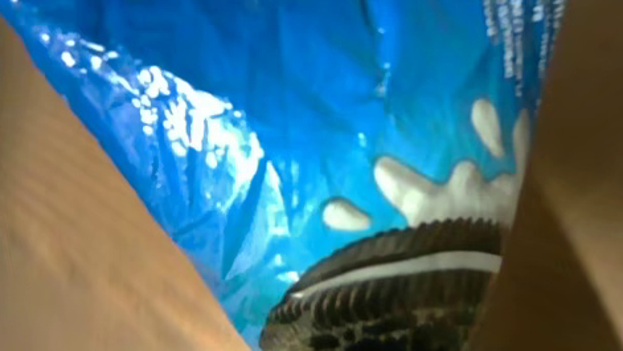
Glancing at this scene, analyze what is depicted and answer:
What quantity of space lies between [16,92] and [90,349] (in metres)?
0.174

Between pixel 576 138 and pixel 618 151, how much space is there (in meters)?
0.013

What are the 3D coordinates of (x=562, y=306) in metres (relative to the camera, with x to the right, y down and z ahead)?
(0.084, 0.044, 0.137)

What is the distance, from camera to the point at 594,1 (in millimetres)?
136

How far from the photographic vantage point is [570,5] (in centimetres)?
13.8

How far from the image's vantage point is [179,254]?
0.718ft

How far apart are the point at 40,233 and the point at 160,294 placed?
107mm

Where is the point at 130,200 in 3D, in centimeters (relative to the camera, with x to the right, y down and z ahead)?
(-9.7, 1.4, 23.7)

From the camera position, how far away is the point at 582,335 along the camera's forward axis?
0.133 m

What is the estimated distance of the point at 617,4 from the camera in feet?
0.437

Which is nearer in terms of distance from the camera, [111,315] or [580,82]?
[580,82]

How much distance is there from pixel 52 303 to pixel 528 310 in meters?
0.262

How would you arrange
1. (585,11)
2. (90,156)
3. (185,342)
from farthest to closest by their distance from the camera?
1. (90,156)
2. (185,342)
3. (585,11)

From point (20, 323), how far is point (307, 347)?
0.291 m

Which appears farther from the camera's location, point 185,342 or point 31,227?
point 31,227

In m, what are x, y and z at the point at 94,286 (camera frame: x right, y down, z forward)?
(-0.122, 0.063, 0.248)

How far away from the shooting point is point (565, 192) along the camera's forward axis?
0.138m

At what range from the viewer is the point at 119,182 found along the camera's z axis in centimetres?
24.2

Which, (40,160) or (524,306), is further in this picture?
(40,160)

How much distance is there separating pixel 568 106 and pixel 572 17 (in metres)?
0.030

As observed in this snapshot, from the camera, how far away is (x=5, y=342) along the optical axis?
0.938 ft

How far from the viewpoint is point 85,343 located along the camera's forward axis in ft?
0.817

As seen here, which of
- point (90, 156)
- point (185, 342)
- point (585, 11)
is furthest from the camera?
point (90, 156)
